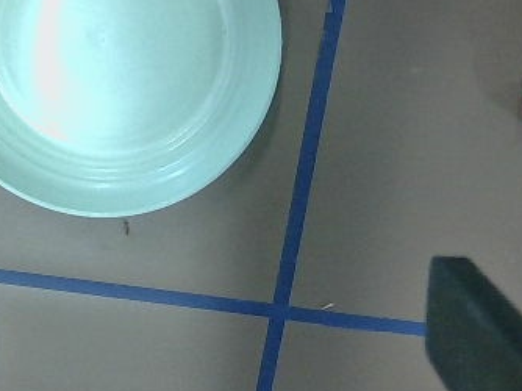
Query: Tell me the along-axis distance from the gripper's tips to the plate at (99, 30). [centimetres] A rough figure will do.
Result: I'd say 26 cm.
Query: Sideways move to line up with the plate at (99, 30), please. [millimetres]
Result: Looks like 49 mm left.
